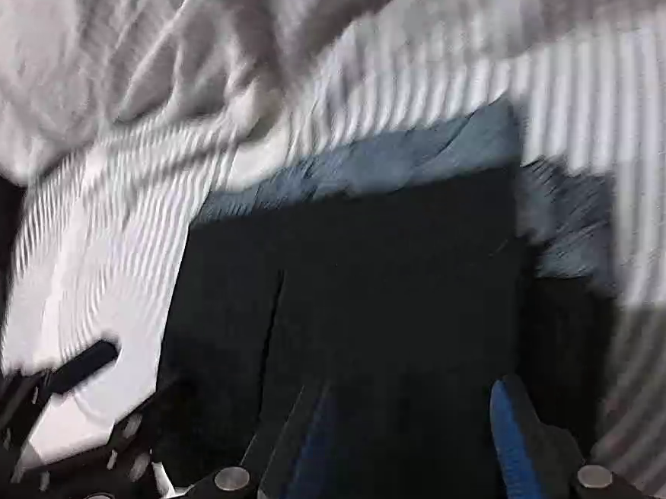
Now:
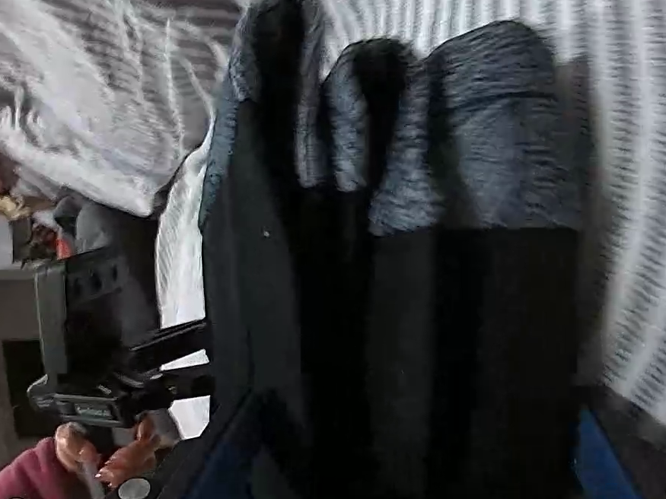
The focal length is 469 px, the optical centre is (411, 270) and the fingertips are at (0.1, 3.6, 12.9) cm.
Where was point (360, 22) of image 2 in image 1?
[394, 89]
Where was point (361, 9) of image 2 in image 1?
[400, 78]
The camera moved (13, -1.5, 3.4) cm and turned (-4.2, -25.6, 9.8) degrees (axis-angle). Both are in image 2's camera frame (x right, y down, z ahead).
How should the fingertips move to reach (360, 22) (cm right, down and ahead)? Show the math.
Same point in image 1: (394, 89)
Lens distortion: noticeable, but triangulation still works here
With the camera's turn undone = (394, 89) rotated by (4.2, 25.6, -9.8) degrees = (578, 20)
Shift in x = 578 - 360 = 218 px
Pixels from centre = 578 - 411 = 167 px
Depth = (focal length * move right - pixels from centre * move ahead) / shift = (469 * 13 - 167 * 3.4) / 218 = (6097 - 567.8) / 218 = 5529.2 / 218 = 25.4 cm
Right of the camera ~ -3.1 cm
Down from the camera ~ -15.0 cm
Offset = (right, down, depth) - fingertips = (-3.1, -15.0, 25.4) - (0.1, 3.6, 12.9) = (-3.2, -18.6, 12.5) cm
Is that point where the fingertips would close? no
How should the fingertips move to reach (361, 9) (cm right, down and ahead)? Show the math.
Same point in image 1: (400, 78)
Lens distortion: noticeable, but triangulation still works here
With the camera's turn undone = (400, 78) rotated by (4.2, 25.6, -9.8) degrees = (583, 5)
Shift in x = 583 - 361 = 222 px
Pixels from centre = 583 - 411 = 172 px
Depth = (focal length * move right - pixels from centre * move ahead) / shift = (469 * 13 - 172 * 3.4) / 222 = (6097 - 584.8) / 222 = 5512.2 / 222 = 24.8 cm
Right of the camera ~ -3.0 cm
Down from the camera ~ -15.6 cm
Offset = (right, down, depth) - fingertips = (-3.0, -15.6, 24.8) - (0.1, 3.6, 12.9) = (-3.1, -19.2, 11.9) cm
Is that point where the fingertips would close? no
